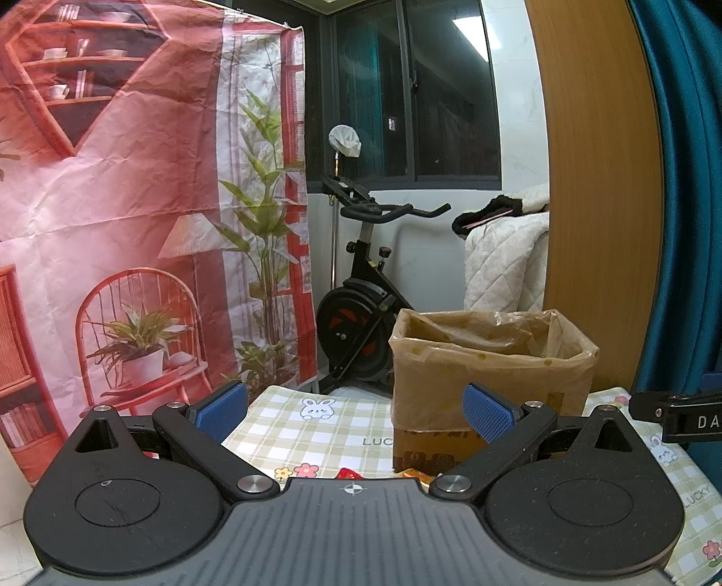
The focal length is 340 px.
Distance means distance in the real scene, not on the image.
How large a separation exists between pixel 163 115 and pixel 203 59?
0.235 metres

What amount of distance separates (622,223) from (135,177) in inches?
48.02

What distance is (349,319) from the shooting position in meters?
1.544

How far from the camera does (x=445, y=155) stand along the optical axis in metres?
1.510

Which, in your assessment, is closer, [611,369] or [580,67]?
[580,67]

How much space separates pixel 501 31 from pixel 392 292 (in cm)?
132.4

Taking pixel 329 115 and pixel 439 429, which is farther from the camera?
pixel 329 115

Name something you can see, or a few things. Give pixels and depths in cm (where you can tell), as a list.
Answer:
- cardboard box (488, 374): 39.4 cm
- snack packets (350, 473)
- printed red backdrop (136, 203): 71.5 cm
- exercise bike (361, 289): 146.6 cm
- wooden panel (600, 180): 60.0 cm
- bench (316, 433): 60.2 cm

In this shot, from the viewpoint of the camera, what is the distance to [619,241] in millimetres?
609

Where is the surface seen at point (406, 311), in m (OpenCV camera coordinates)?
(0.089, 0.015, 0.605)

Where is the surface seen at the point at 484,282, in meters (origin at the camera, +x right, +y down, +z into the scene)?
(0.392, -0.063, 0.982)

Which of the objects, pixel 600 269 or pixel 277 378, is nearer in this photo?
pixel 600 269

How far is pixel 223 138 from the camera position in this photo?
0.890 metres

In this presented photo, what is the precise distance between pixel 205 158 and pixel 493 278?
3.065 ft

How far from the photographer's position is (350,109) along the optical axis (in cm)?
176.4

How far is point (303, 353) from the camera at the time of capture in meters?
1.328

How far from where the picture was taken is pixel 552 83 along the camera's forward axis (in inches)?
23.20

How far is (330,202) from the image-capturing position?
5.747 ft
